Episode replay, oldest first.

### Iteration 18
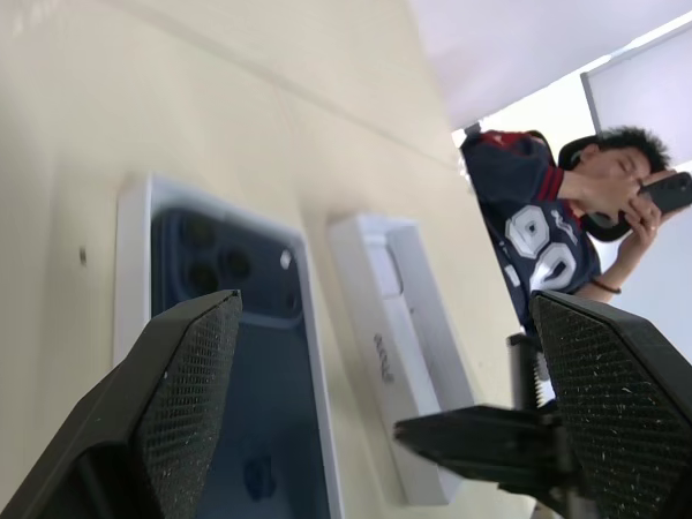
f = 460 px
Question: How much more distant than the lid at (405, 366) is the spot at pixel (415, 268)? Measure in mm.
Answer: It's 78 mm farther away.

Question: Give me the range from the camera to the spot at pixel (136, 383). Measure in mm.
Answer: That's 63 mm.

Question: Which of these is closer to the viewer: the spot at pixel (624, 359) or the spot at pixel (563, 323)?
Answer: The spot at pixel (624, 359) is nearer the lens.


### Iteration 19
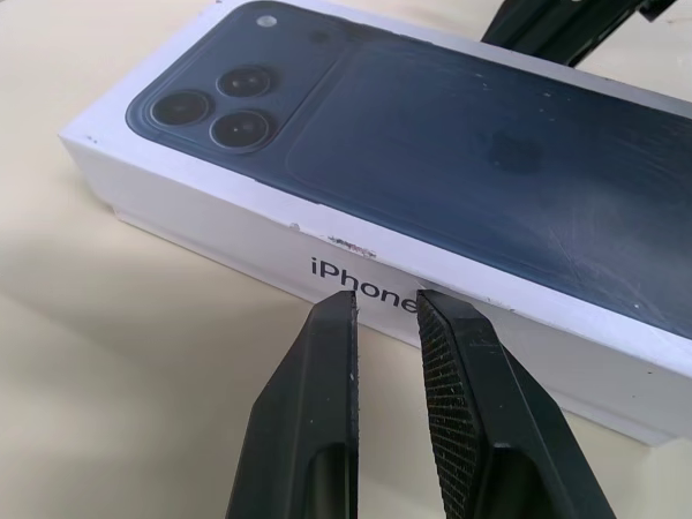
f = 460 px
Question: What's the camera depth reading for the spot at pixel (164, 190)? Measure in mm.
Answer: Estimated at 113 mm.

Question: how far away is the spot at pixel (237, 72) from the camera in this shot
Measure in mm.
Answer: The camera is 131 mm from the spot at pixel (237, 72).

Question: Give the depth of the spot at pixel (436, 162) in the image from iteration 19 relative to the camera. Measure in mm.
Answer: 114 mm, roughly.

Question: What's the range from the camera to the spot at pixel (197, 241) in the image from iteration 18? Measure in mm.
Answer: It's about 177 mm away.

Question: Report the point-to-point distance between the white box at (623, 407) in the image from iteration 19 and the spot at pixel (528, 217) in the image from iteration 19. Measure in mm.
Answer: It comes to 51 mm.

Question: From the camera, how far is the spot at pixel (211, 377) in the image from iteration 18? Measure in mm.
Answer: Approximately 84 mm.

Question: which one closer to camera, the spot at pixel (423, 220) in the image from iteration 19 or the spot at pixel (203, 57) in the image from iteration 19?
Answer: Going with the spot at pixel (423, 220) in the image from iteration 19.

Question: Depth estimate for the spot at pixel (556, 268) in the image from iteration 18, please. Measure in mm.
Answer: Roughly 1060 mm.

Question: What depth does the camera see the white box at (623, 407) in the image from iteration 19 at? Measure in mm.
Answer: Maybe 106 mm.

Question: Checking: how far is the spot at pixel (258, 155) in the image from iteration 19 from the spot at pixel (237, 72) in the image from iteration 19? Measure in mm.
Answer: Close to 35 mm.

